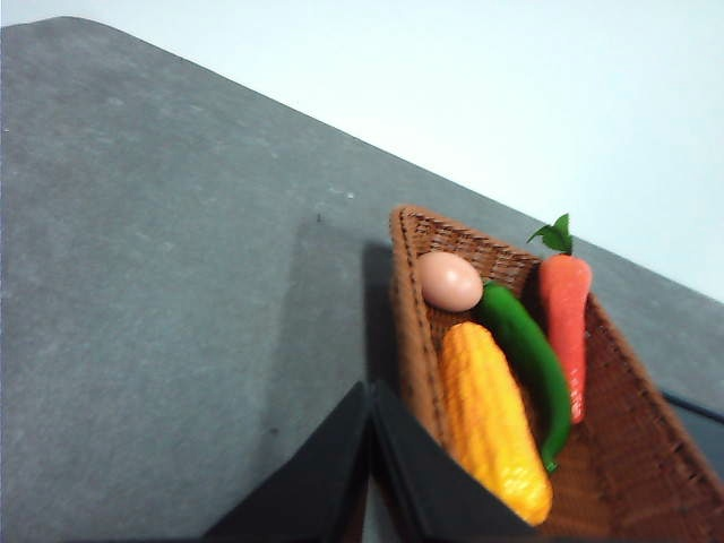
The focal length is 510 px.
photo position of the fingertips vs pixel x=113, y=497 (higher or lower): higher
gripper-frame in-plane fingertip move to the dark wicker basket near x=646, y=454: right: 17.3cm, down: 15.1cm
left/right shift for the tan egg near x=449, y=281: right: 6.0cm
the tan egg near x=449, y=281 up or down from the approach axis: down
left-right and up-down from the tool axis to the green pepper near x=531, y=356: right: 11.7cm, down: 12.1cm
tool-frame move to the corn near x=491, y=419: right: 6.1cm, down: 9.2cm, forward: 11.6cm
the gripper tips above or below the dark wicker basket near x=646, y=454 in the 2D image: above
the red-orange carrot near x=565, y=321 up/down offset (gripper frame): down: 10.7cm
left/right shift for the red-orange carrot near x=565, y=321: right: 15.1cm
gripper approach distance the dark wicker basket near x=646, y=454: 16.0cm
